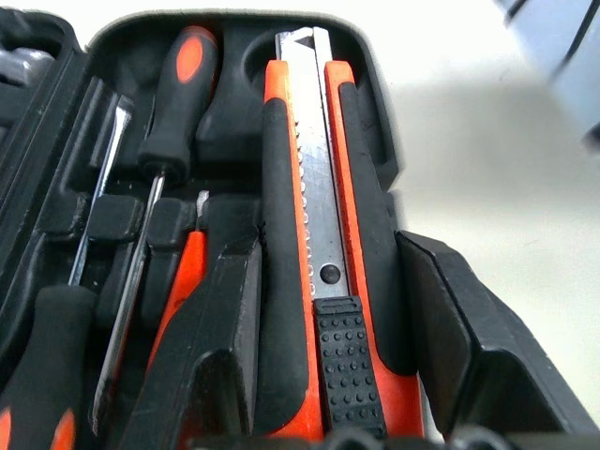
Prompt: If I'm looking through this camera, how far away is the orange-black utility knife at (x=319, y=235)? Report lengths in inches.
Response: Approx. 4.2 inches

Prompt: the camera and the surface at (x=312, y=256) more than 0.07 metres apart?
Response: Yes

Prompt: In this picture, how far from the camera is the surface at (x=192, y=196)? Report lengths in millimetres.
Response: Approx. 144 millimetres

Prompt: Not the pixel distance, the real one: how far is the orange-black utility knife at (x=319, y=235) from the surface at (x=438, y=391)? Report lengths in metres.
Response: Approx. 0.050 metres

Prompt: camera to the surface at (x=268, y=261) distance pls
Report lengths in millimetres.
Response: Approx. 95 millimetres

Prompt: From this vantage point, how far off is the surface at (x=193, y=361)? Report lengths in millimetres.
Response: Approx. 58 millimetres

